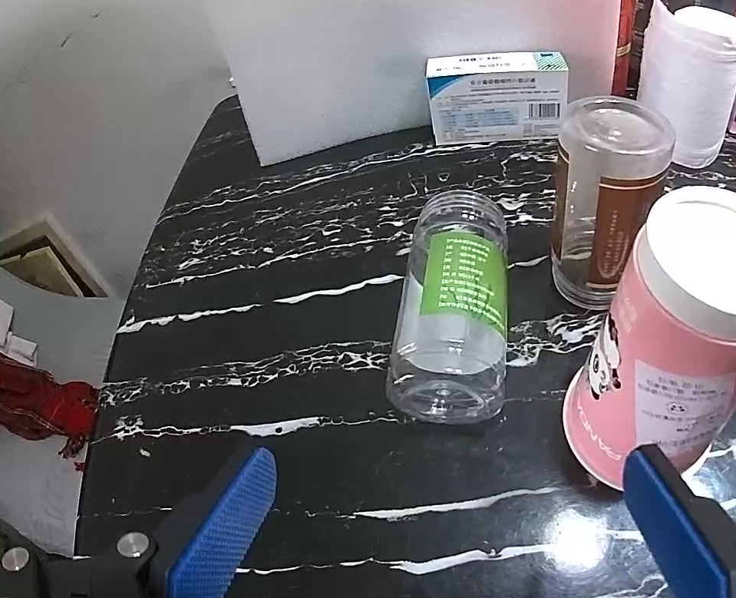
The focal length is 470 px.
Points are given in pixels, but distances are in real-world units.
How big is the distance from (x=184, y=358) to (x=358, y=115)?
26.8 centimetres

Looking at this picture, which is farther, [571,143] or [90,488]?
[90,488]

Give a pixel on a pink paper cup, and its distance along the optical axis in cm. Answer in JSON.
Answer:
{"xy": [675, 332], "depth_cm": 12.2}

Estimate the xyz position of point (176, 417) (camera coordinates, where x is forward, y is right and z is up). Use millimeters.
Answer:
(298, -134, -78)

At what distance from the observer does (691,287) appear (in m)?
0.113

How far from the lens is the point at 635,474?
94 mm

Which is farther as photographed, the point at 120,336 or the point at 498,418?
the point at 120,336

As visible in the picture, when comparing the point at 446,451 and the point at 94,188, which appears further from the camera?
the point at 94,188

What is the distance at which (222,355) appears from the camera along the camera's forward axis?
320 mm

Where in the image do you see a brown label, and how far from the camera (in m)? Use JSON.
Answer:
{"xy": [606, 202], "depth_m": 0.203}

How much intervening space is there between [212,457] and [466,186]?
27.7 centimetres

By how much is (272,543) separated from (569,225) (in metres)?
0.237

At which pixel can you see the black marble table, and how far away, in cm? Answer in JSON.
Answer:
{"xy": [384, 493], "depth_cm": 23.5}

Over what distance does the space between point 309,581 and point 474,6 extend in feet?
1.396

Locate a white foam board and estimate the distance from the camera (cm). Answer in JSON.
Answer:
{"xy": [414, 10], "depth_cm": 34.3}

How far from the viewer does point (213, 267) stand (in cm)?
38.0

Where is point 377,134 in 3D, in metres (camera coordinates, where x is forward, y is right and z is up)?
(0.447, 0.006, 0.162)

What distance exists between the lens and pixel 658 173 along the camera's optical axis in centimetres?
18.7

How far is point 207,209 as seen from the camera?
1.437 feet

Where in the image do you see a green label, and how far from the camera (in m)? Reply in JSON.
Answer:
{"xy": [453, 309], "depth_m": 0.225}

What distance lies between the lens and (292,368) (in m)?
0.299

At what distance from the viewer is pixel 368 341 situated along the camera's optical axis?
0.298 metres
